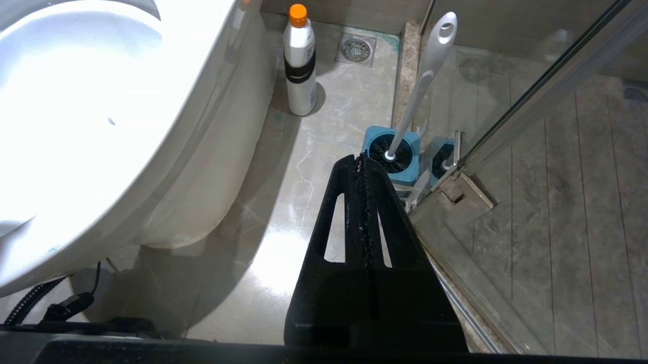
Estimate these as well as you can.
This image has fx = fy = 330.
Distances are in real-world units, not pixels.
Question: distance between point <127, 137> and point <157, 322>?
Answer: approximately 45.2 cm

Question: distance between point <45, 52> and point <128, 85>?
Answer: approximately 11.7 cm

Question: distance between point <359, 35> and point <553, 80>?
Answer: approximately 77.4 cm

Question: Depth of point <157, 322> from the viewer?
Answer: approximately 62.1 cm

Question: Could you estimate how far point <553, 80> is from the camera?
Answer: approximately 25.0 cm

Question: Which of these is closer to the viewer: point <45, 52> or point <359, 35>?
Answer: point <45, 52>

